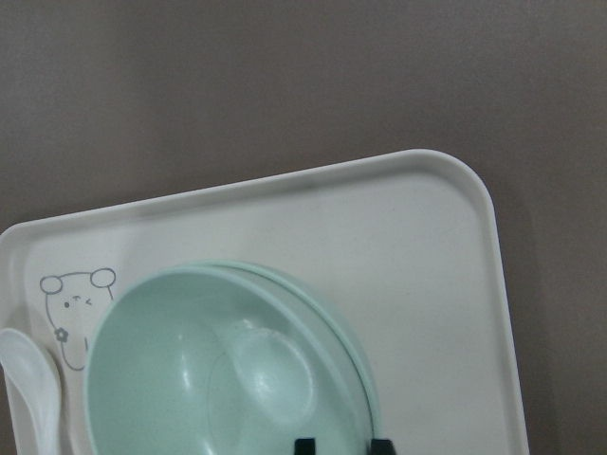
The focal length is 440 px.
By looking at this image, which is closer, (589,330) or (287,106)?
(589,330)

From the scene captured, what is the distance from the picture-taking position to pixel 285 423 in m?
0.217

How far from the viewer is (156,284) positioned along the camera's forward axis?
0.205 metres

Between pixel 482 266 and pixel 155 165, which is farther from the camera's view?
pixel 155 165

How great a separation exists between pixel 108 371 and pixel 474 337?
176 mm

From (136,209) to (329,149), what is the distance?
0.120m

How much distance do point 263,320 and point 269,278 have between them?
0.022 m

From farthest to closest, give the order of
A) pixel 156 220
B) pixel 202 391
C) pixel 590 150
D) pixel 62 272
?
1. pixel 62 272
2. pixel 156 220
3. pixel 202 391
4. pixel 590 150

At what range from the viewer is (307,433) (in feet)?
0.698

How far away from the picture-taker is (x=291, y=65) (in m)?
0.234

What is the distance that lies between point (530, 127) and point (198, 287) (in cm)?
17.3

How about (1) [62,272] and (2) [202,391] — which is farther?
(1) [62,272]

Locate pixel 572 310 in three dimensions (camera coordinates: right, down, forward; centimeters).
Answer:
(12.4, 3.9, 20.2)

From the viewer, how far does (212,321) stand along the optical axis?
0.220 meters

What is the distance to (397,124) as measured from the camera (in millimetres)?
220

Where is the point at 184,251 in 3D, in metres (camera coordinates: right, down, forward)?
(-0.070, 0.015, 0.256)

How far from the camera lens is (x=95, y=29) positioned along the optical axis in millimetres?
268

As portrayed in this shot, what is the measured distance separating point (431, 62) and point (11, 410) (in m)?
0.335

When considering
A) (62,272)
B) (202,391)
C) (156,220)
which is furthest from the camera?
(62,272)

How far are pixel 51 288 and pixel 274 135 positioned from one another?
18.0cm

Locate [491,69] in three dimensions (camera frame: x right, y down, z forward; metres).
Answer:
(0.088, -0.074, 0.207)

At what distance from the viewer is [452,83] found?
0.696ft

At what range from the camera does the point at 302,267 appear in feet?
0.776
